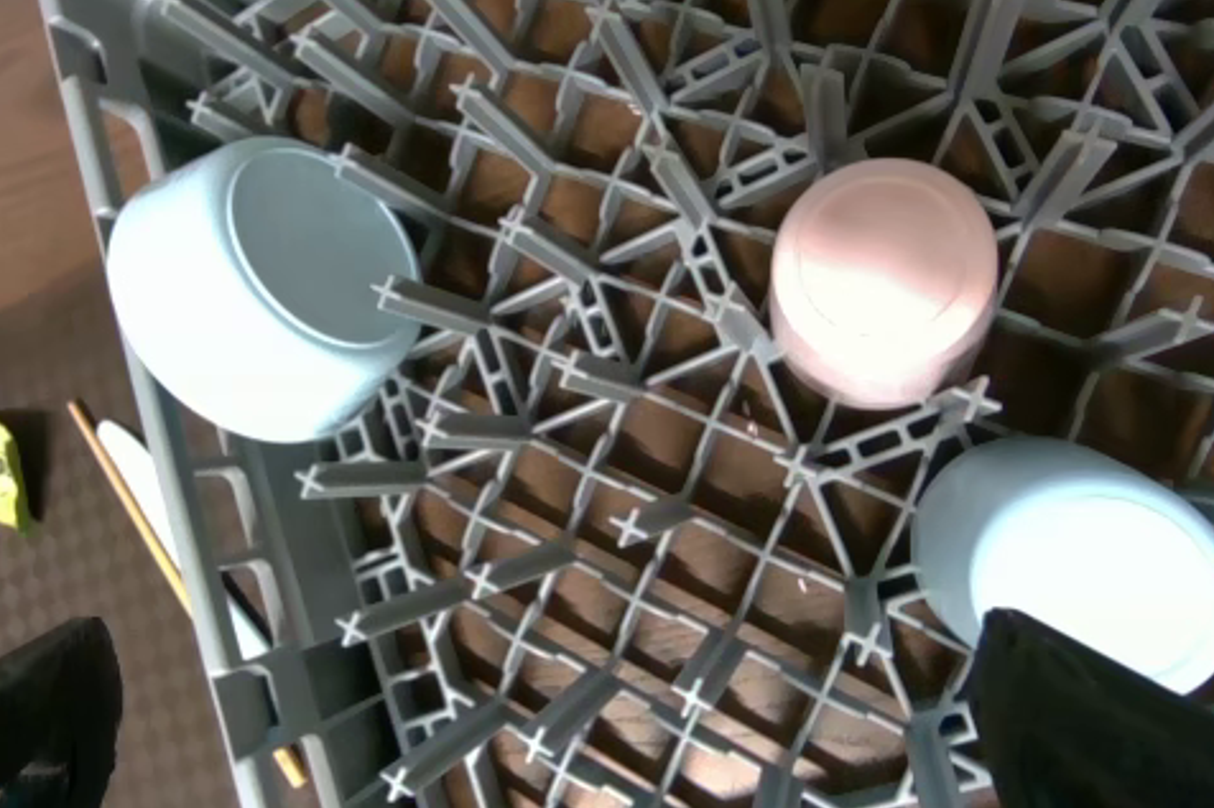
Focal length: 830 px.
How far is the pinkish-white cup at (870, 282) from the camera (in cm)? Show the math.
Actual size ~ 5.7 cm
Edges: (771, 282), (995, 282)
Size in the image = 995 - 771 = 224 px
Distance from the camera = focal length * actual size / size in the image = 830 * 5.7 / 224 = 21.1 cm
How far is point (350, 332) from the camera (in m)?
0.293
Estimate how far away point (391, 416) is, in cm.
37.2
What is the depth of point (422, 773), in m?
0.282
